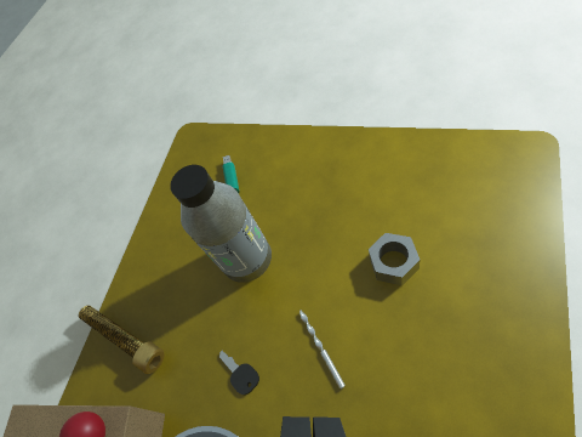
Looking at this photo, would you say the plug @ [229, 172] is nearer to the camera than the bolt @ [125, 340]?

No.

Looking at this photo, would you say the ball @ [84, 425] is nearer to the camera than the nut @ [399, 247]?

Yes.

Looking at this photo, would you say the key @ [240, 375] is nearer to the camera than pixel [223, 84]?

Yes.

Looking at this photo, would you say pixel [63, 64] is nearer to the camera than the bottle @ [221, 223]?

No.

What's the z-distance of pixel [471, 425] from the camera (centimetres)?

Around 31.8 centimetres.

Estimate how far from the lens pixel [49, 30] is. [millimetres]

Around 742 millimetres.

